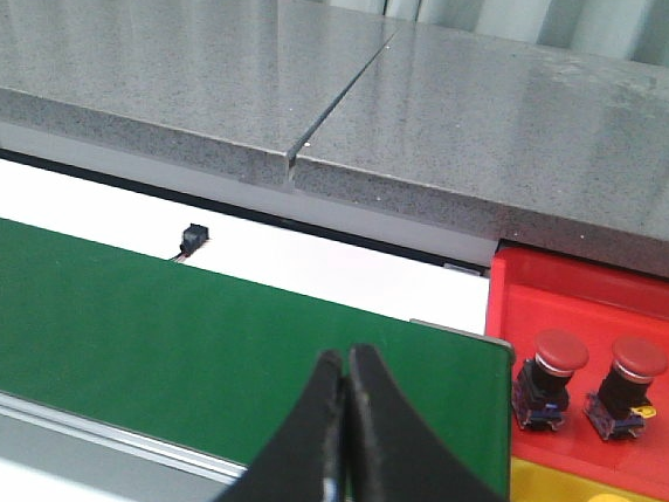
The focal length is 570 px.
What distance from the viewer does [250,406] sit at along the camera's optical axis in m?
0.36

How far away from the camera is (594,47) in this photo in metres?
1.08

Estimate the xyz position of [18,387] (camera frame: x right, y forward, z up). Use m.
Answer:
(-0.189, 0.352, -0.082)

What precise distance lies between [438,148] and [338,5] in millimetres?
619

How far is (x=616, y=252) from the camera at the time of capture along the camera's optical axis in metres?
0.54

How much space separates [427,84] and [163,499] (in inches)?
24.48

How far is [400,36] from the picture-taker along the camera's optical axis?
980 millimetres

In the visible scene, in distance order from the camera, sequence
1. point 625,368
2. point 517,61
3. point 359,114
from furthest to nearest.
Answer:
point 517,61 > point 359,114 > point 625,368

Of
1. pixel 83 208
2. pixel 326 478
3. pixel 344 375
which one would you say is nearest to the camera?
pixel 326 478

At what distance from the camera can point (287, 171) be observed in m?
0.59

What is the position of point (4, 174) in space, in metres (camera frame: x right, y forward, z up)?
(-0.378, 0.668, 0.087)

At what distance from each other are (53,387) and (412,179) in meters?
0.36

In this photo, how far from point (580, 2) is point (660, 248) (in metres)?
0.73

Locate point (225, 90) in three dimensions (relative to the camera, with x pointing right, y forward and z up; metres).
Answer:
(-0.132, 0.694, 0.193)

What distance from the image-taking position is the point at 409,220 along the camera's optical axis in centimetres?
59.6

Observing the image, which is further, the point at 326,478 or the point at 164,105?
the point at 164,105

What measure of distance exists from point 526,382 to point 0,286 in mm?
395

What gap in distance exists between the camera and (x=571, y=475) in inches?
15.42

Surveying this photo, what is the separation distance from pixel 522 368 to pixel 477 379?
0.08 metres

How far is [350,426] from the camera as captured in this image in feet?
0.32

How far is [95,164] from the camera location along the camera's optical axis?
668mm

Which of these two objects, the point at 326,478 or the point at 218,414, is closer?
the point at 326,478
